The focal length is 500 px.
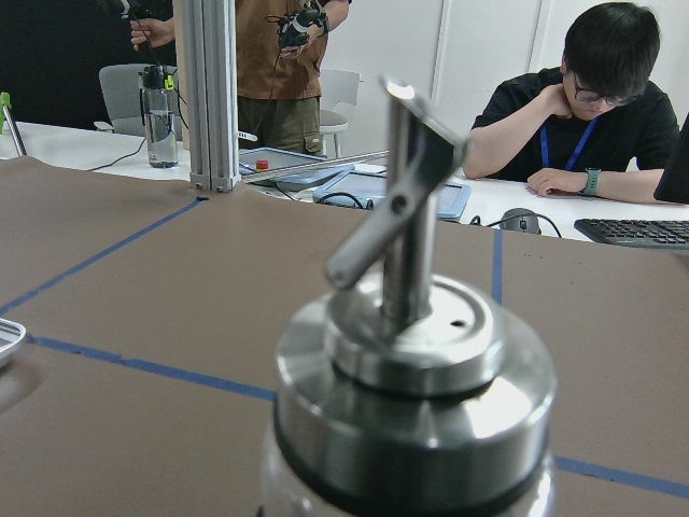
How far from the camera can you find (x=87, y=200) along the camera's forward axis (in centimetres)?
66.5

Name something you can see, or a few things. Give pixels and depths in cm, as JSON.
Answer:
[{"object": "seated operator", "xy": [603, 107], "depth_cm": 105.7}]

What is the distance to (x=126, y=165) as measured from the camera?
1223mm

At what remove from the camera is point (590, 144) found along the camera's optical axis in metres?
1.220

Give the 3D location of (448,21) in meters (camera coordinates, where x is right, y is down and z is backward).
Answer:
(0.466, -1.072, -2.261)

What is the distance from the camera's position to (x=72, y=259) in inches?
19.82

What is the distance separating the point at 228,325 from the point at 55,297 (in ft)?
0.521

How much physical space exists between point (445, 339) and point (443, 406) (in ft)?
0.062

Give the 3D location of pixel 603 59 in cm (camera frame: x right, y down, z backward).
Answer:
(50.4, -38.6, -97.2)

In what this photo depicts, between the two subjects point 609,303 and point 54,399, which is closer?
point 54,399

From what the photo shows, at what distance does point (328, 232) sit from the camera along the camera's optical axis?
60.9cm

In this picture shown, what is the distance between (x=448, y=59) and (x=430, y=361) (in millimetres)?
2427

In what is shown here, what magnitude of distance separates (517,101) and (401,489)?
1.297m

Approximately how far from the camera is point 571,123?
1.217 meters

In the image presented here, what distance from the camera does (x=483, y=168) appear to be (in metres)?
1.252

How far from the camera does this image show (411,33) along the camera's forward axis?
2318 millimetres

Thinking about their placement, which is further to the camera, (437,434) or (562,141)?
(562,141)

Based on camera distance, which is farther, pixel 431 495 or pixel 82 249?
pixel 82 249
